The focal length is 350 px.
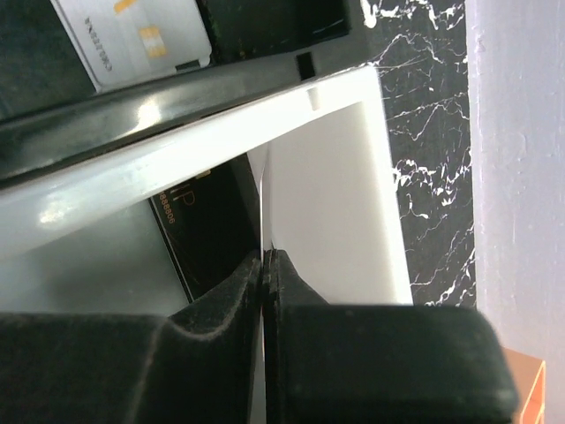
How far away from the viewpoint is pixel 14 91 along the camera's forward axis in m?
0.113

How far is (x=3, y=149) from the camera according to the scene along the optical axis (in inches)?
2.13

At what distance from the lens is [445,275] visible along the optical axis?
380 mm

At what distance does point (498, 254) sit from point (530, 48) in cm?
24.0

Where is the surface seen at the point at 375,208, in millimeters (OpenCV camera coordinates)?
(35, -3, 131)

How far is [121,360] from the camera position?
30 mm

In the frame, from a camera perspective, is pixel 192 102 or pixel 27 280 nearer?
pixel 192 102

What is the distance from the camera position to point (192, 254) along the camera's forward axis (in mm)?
160

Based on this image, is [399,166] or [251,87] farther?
[399,166]

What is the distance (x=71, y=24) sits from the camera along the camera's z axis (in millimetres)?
121

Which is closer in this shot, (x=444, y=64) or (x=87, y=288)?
(x=87, y=288)

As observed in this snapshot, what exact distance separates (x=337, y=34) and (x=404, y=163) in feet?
0.675

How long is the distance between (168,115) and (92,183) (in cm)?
2.0

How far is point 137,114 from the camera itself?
0.219 feet

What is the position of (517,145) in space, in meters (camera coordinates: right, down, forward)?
(0.261, -0.078, 0.383)

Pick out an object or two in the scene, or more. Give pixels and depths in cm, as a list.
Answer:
- silver-grey card (131, 39): 13.5 cm
- thin held card (262, 221): 17.2 cm

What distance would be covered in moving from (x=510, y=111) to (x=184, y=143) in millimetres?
416

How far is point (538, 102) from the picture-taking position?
355mm
